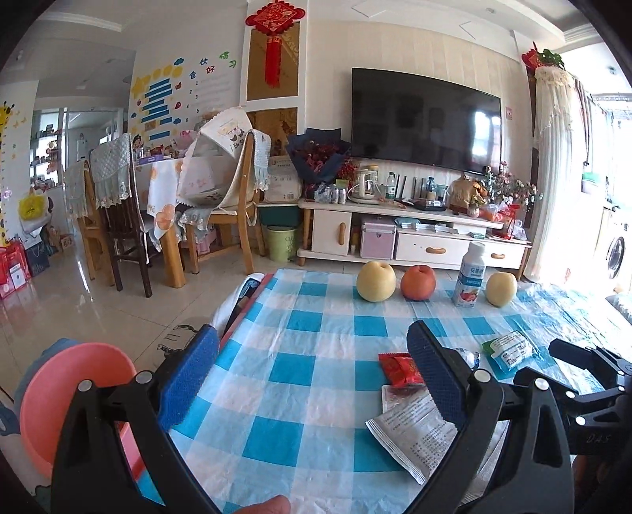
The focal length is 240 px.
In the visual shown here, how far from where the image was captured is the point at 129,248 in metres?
1.27

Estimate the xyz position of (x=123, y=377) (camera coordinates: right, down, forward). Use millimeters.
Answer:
(-253, 160, 221)

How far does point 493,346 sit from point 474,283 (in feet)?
0.50

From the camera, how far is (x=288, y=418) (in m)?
0.23

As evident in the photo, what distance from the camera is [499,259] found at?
1.42 metres

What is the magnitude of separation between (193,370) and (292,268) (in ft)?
5.20

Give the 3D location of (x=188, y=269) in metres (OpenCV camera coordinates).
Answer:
(-0.895, 0.084, 1.587)

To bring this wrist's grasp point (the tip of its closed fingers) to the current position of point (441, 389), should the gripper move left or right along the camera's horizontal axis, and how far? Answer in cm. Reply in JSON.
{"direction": "right", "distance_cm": 4.8}

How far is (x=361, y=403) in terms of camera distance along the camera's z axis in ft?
0.82

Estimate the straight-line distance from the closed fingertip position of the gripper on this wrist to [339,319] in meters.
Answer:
0.30

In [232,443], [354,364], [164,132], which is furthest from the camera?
[164,132]

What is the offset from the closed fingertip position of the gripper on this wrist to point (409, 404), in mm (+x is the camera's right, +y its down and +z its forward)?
(110, 130, 91)

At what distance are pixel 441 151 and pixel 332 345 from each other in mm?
1719

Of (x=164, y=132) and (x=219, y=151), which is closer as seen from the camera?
(x=219, y=151)

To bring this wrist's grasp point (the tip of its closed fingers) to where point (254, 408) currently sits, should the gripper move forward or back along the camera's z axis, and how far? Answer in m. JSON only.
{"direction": "forward", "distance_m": 0.109}

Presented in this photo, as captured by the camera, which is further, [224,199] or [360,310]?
[224,199]

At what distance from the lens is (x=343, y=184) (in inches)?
62.31

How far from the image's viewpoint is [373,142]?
1.54 m

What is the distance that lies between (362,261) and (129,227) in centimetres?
147.2

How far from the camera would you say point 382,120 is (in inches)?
57.86

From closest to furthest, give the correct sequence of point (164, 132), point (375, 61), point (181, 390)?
1. point (181, 390)
2. point (375, 61)
3. point (164, 132)

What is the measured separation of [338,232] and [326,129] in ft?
2.54

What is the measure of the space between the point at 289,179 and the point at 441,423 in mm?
1644

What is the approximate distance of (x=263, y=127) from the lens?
1.66 meters

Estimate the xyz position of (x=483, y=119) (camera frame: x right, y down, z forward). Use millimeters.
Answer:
(1320, -1065, 1290)

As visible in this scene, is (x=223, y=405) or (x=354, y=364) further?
(x=354, y=364)

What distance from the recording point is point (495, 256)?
1412mm
